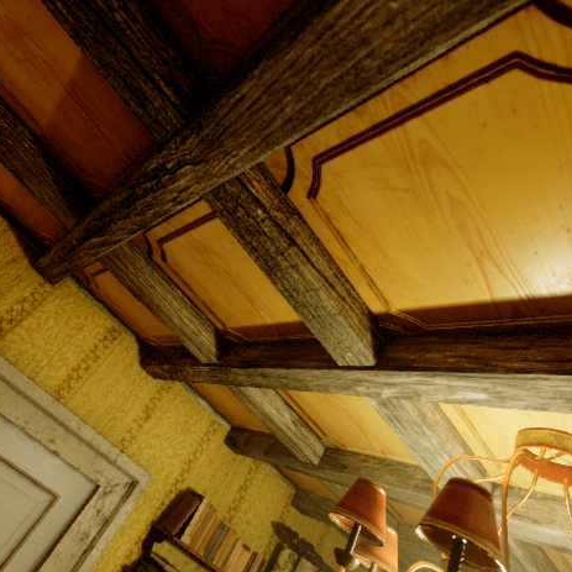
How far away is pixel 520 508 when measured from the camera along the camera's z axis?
150 centimetres

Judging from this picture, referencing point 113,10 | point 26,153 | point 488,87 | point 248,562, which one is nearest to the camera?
point 488,87

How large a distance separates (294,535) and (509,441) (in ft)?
6.91

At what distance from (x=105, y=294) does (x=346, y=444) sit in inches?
61.3

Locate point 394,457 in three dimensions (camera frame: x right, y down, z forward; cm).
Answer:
(50, 79, 190)

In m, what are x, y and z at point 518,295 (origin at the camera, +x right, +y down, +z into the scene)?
(0.53, 0.02, 0.94)

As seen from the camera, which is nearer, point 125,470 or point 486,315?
point 486,315

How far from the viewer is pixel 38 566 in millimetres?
1986

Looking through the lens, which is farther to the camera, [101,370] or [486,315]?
[101,370]

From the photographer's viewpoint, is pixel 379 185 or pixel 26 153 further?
pixel 26 153

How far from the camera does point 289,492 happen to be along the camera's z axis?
3144mm

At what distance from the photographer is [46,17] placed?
984mm

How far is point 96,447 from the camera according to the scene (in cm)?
217

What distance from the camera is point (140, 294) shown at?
1.69 m

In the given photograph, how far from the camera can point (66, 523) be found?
2.11 meters

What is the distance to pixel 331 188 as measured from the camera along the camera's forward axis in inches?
37.9

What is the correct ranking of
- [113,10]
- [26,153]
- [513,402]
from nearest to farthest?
[113,10] → [513,402] → [26,153]

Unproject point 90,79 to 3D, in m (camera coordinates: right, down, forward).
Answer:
(-0.55, -0.58, 1.07)

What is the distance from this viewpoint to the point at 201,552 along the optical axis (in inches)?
91.6

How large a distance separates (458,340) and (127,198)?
1037 mm

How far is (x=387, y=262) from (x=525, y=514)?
113 centimetres

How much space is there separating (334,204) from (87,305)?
1863 millimetres

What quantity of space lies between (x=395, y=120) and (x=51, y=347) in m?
2.14
